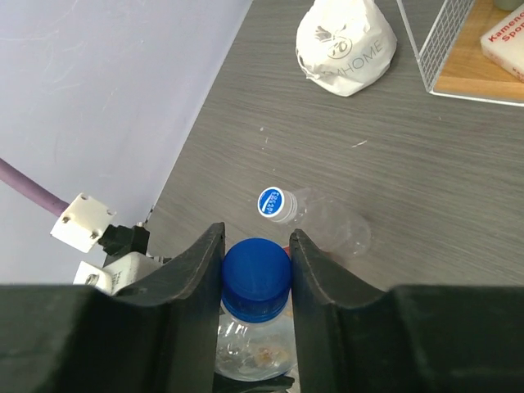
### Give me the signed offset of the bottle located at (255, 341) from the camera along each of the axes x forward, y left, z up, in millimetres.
(214, 5, -98)

